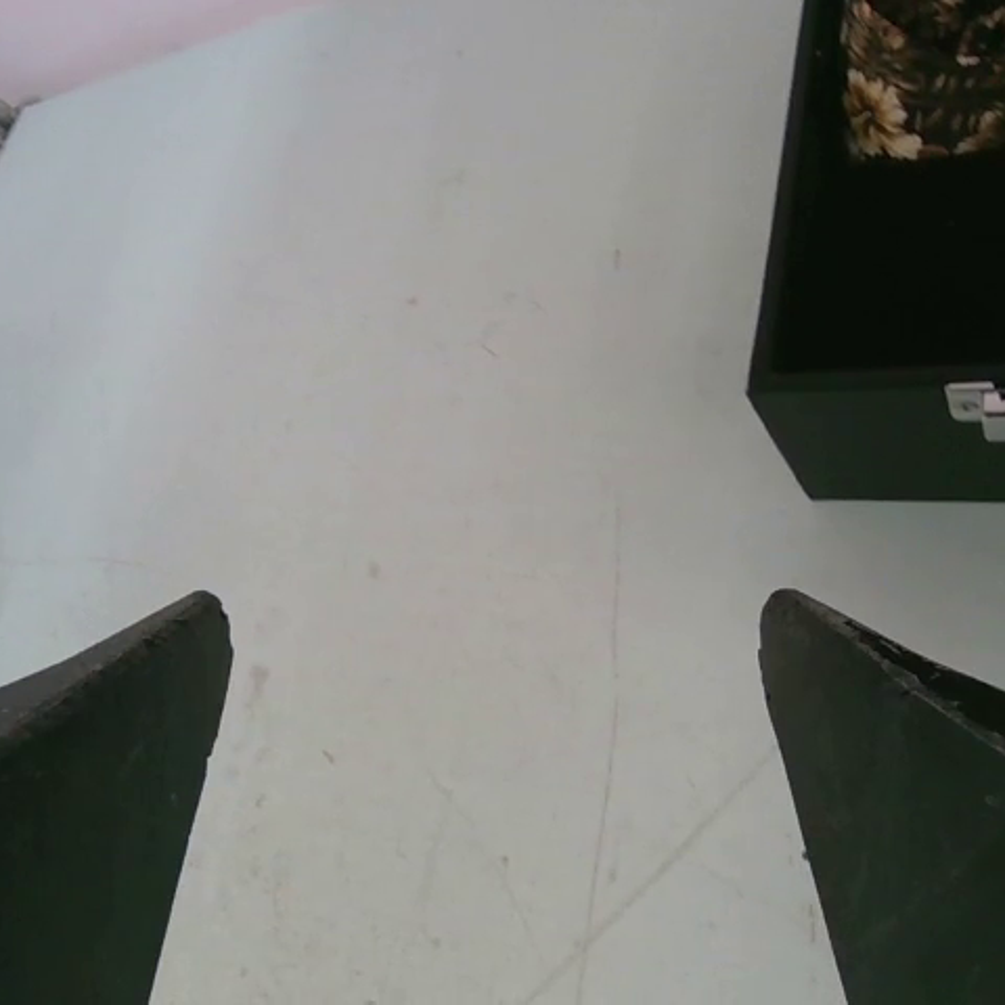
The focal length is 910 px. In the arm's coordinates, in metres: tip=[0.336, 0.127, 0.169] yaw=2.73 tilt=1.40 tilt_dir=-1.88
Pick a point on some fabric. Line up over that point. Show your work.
Fabric: at (976, 72)
Where the gripper would land: (760, 776)
Gap right in the image ≈ 0.103 m
Gap up in the image ≈ 0.163 m
Image right, in the arm's axes = (cos(yaw), sin(yaw)) = (cos(2.73), sin(2.73)) = (-0.916, 0.400)
Image up, in the arm's axes = (-sin(yaw), cos(yaw)) = (-0.400, -0.916)
Move = gap right × image right + gap up × image up = 0.103 × (-0.916, 0.400) + 0.163 × (-0.400, -0.916) = (-0.160, -0.108) m
New position = tip + move = (0.336, 0.127) + (-0.160, -0.108) = (0.176, 0.019) m
Length of the move = √((-0.160)² + (-0.108)²) = 0.193 m
Lined up before the move (within 0.02 m)? 0.193 ≥ 0.02, so no
